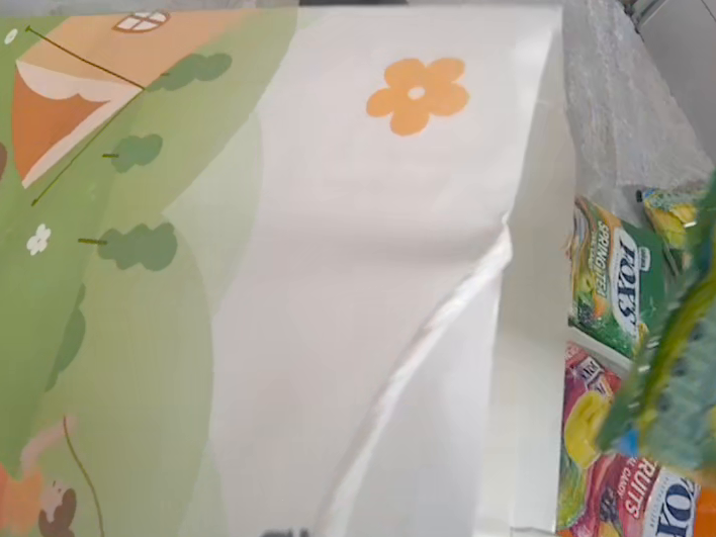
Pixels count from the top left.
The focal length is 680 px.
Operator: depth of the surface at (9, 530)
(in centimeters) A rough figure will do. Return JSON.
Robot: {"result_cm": 16}
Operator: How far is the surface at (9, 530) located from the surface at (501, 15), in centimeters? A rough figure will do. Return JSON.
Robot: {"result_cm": 15}
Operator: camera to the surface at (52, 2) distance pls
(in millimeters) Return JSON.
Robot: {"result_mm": 468}
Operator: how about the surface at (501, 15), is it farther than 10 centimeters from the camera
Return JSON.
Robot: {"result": true}
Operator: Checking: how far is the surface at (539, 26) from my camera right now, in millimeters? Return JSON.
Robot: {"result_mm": 142}
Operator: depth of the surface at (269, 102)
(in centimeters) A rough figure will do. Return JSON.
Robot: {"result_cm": 16}
